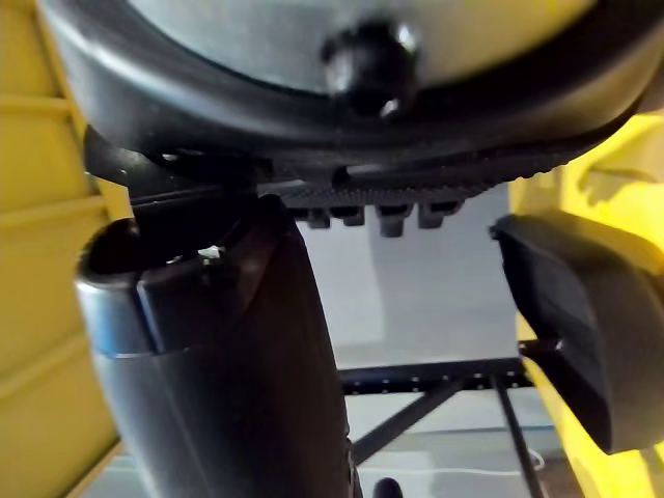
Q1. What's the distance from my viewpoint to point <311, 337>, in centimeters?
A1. 7.3 cm.

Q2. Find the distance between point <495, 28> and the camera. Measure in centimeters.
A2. 4.8 cm.

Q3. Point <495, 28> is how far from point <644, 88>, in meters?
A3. 0.042 m.

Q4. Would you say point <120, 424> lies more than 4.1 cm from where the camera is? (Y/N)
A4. Y.

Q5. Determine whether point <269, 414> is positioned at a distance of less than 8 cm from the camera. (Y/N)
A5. Y.

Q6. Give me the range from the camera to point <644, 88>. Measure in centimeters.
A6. 6.3 cm.

